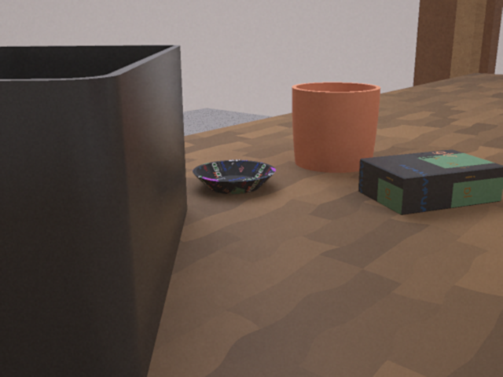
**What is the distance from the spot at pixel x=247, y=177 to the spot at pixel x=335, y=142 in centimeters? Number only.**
8.1

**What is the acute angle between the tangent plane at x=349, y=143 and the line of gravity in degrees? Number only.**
4

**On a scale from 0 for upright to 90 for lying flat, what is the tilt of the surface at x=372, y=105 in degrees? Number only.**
1

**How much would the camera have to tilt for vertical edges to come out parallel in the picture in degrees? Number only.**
17

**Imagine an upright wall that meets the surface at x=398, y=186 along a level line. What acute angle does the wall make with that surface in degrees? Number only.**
0

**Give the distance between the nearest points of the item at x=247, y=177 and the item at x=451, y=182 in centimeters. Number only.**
6.4

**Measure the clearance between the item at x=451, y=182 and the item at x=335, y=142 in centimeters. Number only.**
5.0

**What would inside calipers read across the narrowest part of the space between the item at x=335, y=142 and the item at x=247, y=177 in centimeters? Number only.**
4.6

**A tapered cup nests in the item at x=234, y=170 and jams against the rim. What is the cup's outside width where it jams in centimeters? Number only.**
6.0

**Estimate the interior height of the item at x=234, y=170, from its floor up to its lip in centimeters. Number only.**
1.0

